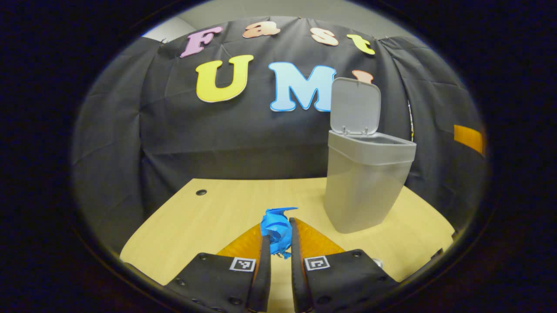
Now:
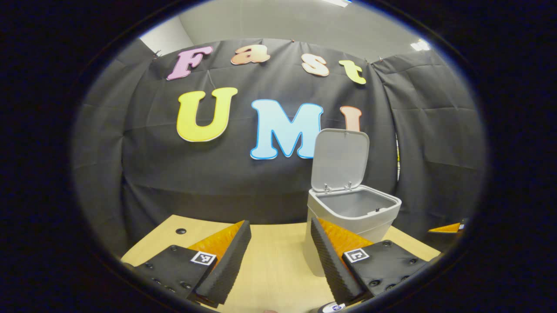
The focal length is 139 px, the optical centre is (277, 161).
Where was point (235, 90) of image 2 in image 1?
[251, 57]
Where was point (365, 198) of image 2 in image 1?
[382, 141]
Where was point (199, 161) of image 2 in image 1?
[220, 119]
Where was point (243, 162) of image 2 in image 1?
[263, 115]
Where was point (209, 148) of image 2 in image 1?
[229, 107]
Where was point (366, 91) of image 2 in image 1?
[376, 61]
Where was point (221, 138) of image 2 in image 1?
[241, 97]
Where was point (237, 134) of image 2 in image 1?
[255, 93]
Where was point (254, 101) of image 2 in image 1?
[270, 63]
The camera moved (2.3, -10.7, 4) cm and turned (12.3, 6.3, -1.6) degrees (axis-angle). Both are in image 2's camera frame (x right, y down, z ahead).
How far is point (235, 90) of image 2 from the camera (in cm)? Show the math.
Match in image 1: (251, 57)
Lens distortion: too large to triangulate
Depth by eye: about 56.6 cm
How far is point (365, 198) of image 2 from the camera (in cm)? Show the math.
Match in image 1: (382, 141)
Lens distortion: too large to triangulate
Depth by eye: about 37.2 cm
